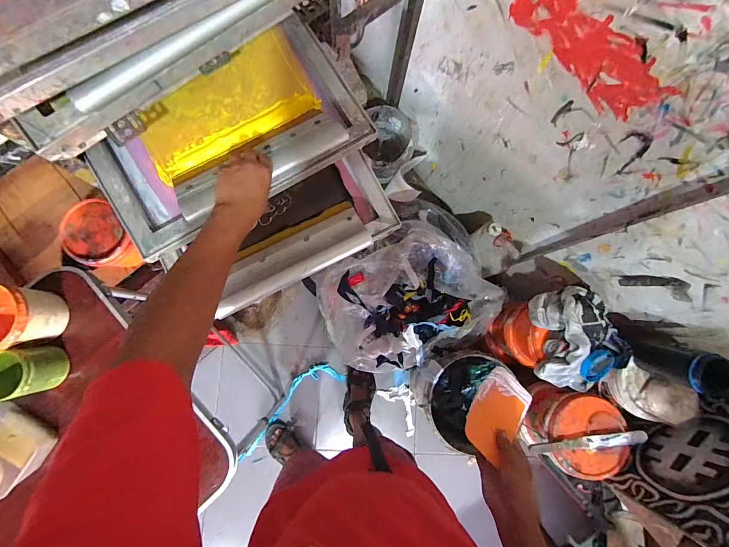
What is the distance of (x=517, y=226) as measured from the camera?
1.197 m

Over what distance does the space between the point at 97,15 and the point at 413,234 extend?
82.7 centimetres

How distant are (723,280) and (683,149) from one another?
27.5 centimetres

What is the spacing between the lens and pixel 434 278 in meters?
1.099

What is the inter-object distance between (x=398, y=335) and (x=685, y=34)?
0.955 m

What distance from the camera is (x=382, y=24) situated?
1.066 meters

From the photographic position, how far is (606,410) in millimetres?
918

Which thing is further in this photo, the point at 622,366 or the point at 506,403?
the point at 622,366

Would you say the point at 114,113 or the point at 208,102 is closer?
the point at 114,113

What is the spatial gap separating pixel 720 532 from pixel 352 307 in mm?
955

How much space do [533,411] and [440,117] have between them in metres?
0.999

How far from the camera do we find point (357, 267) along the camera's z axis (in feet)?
3.577

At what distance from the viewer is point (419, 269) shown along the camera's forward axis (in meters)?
1.039

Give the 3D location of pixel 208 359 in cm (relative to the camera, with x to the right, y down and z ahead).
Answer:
(-62.2, 34.3, 134.7)

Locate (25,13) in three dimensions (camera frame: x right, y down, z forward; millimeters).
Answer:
(-312, -239, 310)

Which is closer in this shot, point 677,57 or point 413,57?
point 677,57

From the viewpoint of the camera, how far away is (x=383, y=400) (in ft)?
4.506

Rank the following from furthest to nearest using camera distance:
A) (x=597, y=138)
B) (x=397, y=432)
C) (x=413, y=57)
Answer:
(x=397, y=432) > (x=413, y=57) > (x=597, y=138)

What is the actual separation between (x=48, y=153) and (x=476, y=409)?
0.719 metres

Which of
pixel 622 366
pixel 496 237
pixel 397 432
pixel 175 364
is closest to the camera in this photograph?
pixel 175 364

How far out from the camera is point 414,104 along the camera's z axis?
3.921 feet

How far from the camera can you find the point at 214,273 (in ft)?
1.363

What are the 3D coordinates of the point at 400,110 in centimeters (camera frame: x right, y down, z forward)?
(13.2, -60.4, 125.0)
